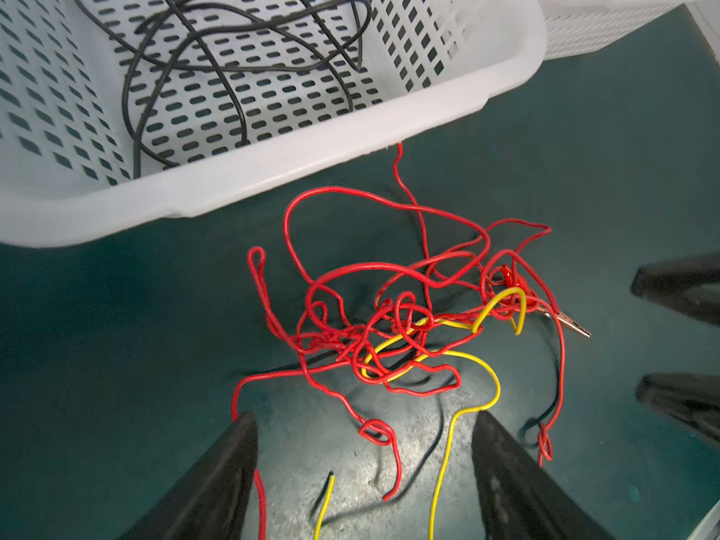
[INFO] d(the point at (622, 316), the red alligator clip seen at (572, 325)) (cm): 6.0
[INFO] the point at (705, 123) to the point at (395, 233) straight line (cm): 41.5
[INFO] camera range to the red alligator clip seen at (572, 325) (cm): 25.2
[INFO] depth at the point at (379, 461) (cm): 20.4
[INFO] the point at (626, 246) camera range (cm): 28.4
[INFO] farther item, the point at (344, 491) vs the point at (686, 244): point at (686, 244)
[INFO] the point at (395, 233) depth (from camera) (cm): 23.2
